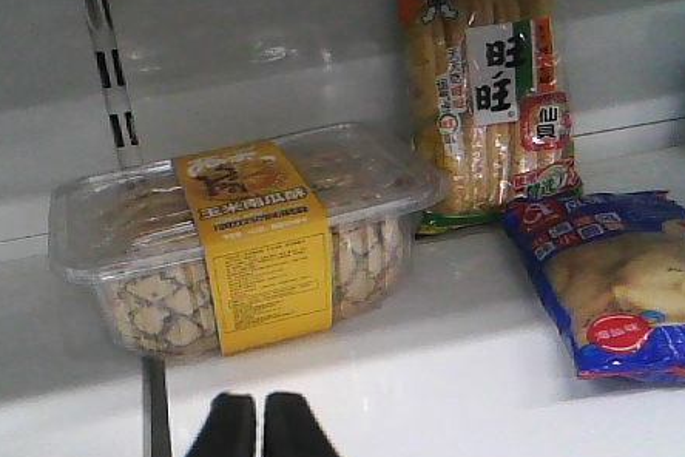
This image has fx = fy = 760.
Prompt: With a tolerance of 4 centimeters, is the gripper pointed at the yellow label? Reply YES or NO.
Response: NO

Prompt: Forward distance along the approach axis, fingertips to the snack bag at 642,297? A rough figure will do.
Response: approx. 30 centimeters

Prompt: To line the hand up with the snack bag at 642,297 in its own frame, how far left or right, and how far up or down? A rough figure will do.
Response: right 22 centimeters and down 11 centimeters

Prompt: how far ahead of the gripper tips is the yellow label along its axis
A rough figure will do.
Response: approx. 34 centimeters

